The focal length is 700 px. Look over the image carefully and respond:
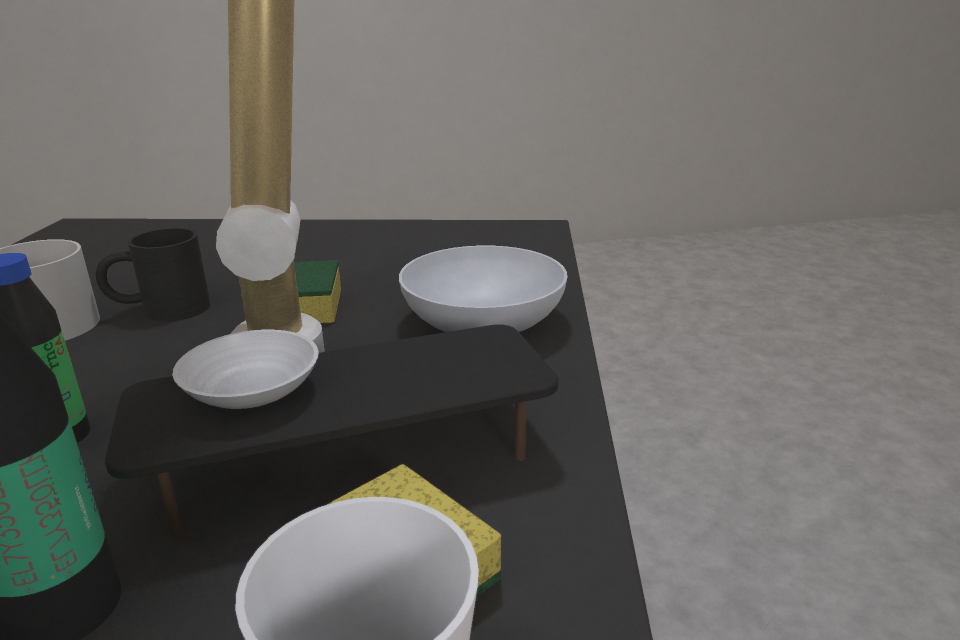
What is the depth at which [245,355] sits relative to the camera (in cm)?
50.6

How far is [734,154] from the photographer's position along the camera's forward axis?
3211 mm

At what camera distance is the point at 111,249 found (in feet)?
3.076

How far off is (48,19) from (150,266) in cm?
229.0

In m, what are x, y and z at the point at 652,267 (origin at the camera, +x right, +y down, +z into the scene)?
(0.721, -0.219, 2.930)

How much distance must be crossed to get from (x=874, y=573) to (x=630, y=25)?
225.8 cm

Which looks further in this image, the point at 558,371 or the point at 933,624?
the point at 933,624

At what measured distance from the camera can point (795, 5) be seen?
9.785 ft

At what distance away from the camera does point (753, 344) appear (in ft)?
7.518

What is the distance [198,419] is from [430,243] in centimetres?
53.3

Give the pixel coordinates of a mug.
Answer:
(162, 274)

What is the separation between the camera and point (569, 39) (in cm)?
283.4

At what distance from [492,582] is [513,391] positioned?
0.127 m

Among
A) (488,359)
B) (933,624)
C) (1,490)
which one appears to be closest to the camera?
(1,490)

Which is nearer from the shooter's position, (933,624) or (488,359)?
(488,359)

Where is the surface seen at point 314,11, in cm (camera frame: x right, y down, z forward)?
(-61.1, -113.9, 258.9)

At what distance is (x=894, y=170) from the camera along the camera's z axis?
343.8cm

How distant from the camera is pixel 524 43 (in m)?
2.802
